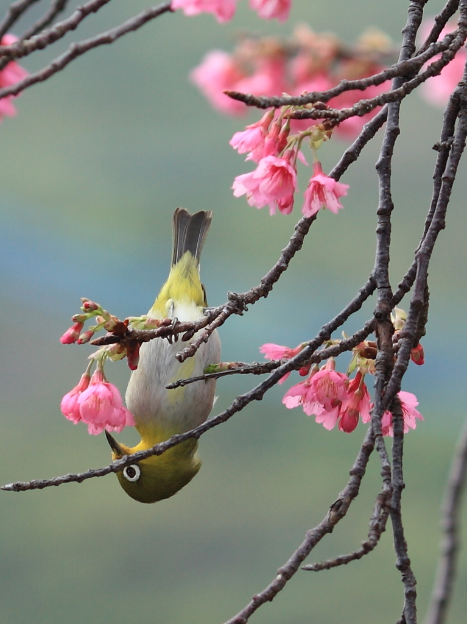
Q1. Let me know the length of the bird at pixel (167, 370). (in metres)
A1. 0.105 metres

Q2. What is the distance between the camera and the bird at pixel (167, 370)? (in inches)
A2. 14.4 inches

